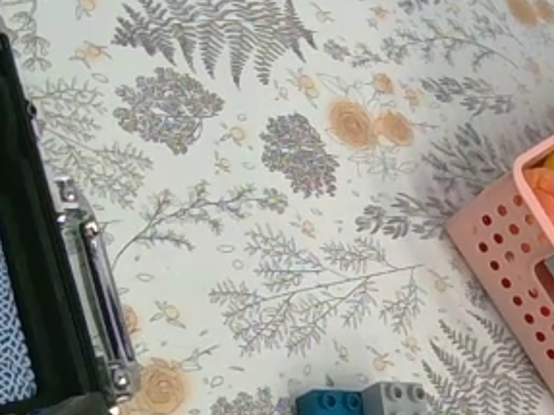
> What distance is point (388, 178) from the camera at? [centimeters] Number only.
58.5
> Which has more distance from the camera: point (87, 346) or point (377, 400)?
point (377, 400)
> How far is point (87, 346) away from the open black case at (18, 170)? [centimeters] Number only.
8.9
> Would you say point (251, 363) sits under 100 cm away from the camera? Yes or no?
Yes.
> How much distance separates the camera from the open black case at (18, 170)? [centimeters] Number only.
40.0
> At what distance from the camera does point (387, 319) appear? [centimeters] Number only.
52.5
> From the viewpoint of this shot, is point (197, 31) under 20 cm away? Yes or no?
No.
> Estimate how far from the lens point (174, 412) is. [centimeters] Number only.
42.2
